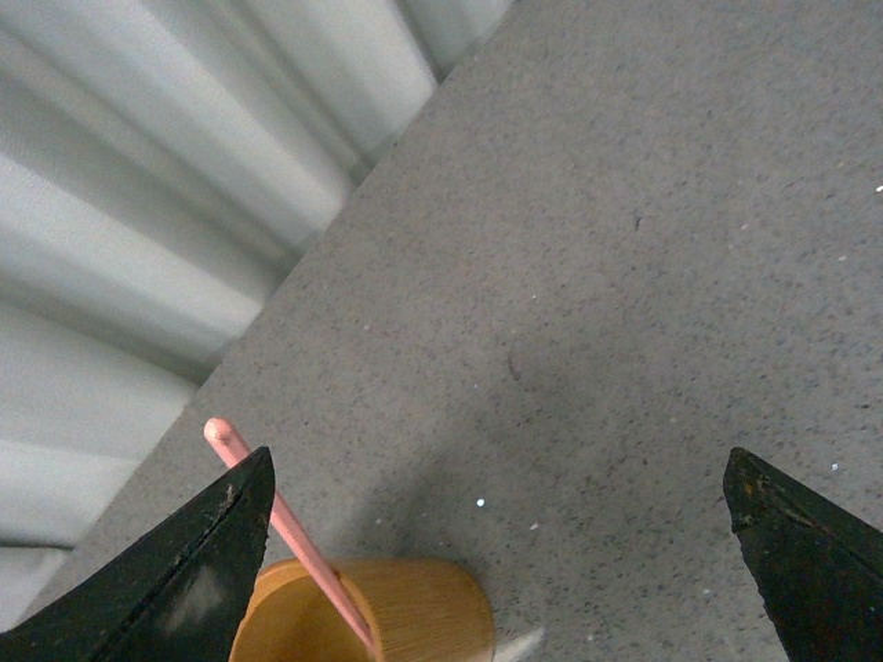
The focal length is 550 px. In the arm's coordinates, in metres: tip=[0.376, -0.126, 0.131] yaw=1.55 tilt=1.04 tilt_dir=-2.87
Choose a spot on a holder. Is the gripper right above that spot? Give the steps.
Holder: pixel (414, 615)
Going straight down, the gripper lands at: (645, 553)
Error right in the image: about -0.086 m
Error up in the image: about -0.030 m
Image right, in the arm's axes = (cos(yaw), sin(yaw)) = (cos(1.55), sin(1.55)) = (0.021, 1.000)
Image up, in the arm's axes = (-sin(yaw), cos(yaw)) = (-1.000, 0.021)
Move = error right * image right + error up * image up = -0.086 * (0.021, 1.000) + (-0.030) * (-1.000, 0.021) = (0.028, -0.087) m
Target = tip + move = (0.376, -0.126) + (0.028, -0.087) = (0.404, -0.213) m
Distance to move = sqrt(0.028^2 + (-0.087)^2) = 0.091 m
Lined up (within 0.02 m)? 0.091 >= 0.02, so no
